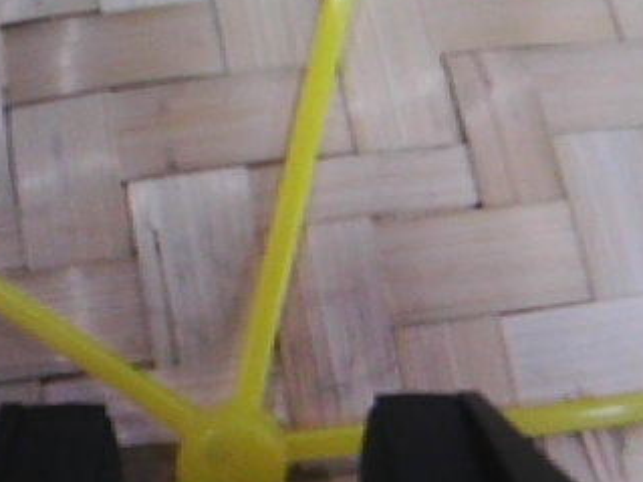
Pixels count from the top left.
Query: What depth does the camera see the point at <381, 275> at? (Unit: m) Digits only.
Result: 0.144
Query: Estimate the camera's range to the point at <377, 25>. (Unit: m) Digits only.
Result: 0.153
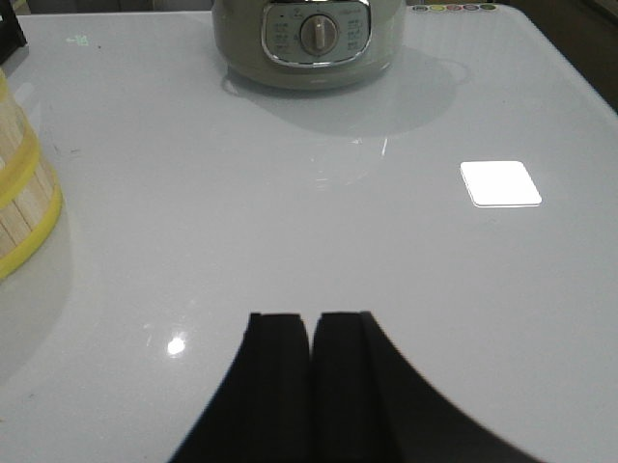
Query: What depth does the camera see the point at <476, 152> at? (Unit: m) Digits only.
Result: 0.498
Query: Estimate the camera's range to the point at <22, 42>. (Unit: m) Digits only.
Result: 0.698
